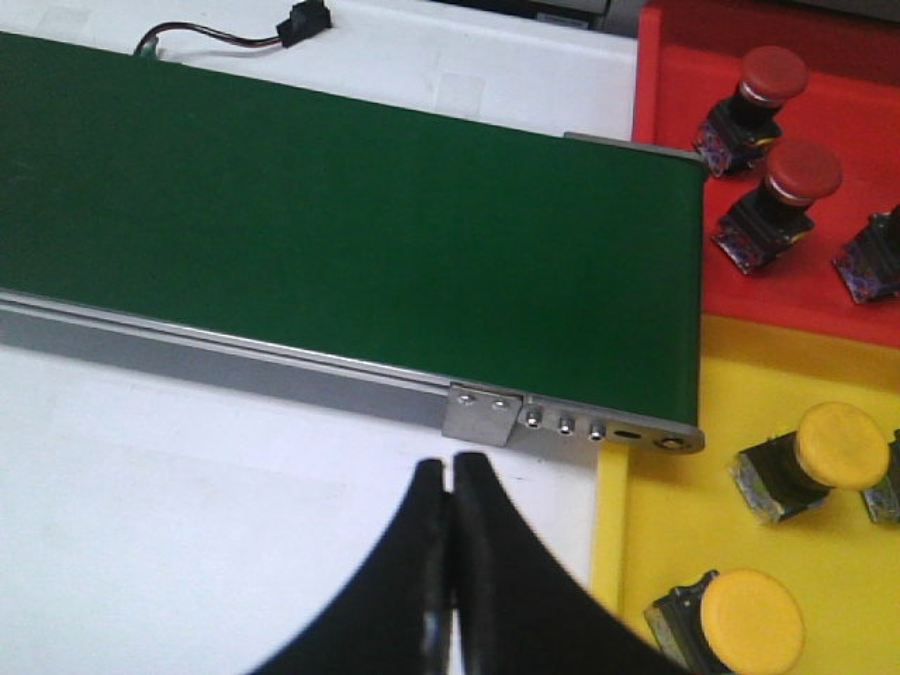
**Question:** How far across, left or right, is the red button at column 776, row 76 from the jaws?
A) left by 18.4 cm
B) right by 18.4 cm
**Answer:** B) right by 18.4 cm

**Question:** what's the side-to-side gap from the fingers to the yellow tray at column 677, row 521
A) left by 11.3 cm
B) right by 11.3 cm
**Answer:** B) right by 11.3 cm

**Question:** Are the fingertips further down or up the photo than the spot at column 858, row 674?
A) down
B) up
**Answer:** B) up

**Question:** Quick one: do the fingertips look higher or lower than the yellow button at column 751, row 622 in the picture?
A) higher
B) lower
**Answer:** A) higher

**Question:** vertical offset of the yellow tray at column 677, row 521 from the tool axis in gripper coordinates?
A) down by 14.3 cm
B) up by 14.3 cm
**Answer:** A) down by 14.3 cm

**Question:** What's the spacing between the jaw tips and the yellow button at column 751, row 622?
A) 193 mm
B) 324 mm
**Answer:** A) 193 mm

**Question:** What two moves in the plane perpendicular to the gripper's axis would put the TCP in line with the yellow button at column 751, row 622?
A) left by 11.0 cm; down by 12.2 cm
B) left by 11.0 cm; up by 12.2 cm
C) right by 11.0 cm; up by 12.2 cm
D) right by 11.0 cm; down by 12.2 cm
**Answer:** D) right by 11.0 cm; down by 12.2 cm

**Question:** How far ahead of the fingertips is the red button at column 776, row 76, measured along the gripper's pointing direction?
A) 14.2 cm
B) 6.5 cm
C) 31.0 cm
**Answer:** C) 31.0 cm

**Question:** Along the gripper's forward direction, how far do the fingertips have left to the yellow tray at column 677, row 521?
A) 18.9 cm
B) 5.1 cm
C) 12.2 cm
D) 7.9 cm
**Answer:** A) 18.9 cm

